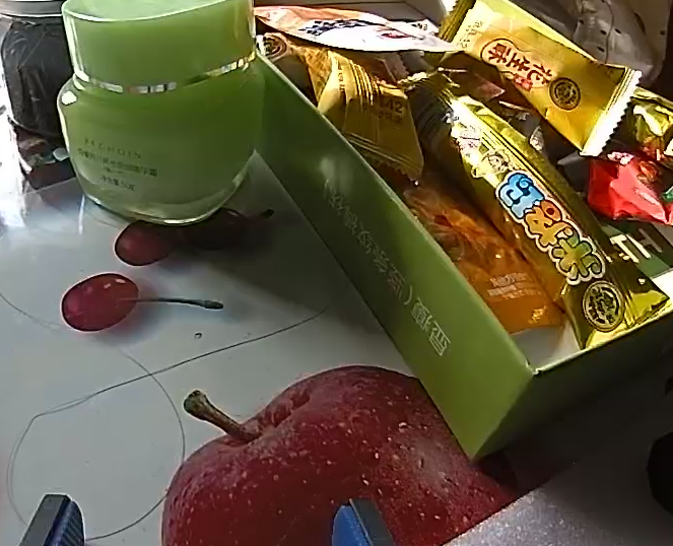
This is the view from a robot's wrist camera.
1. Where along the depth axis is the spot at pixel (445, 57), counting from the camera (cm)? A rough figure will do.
It's roughly 22 cm from the lens.
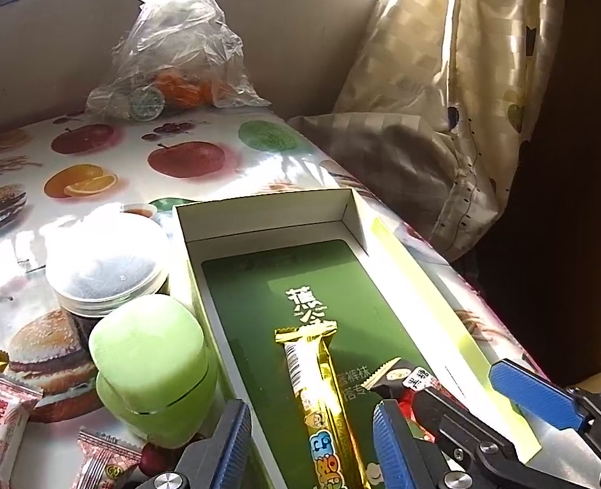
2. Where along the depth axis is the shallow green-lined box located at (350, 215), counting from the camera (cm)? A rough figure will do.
It's roughly 32 cm from the lens.
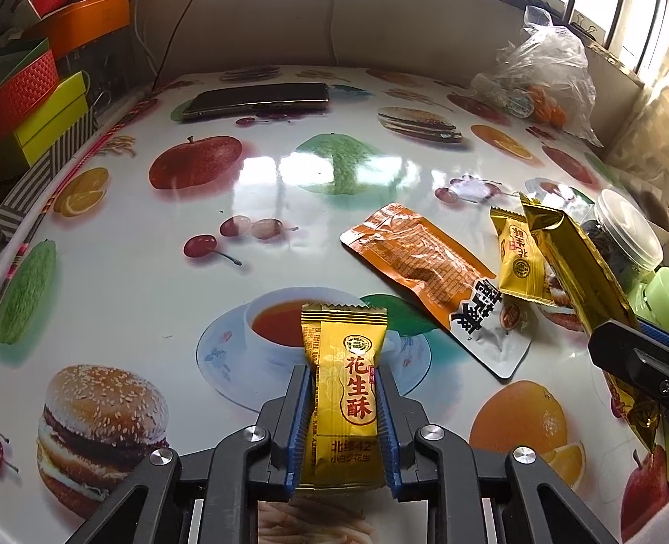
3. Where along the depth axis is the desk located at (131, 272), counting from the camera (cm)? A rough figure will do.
It's roughly 16 cm from the lens.
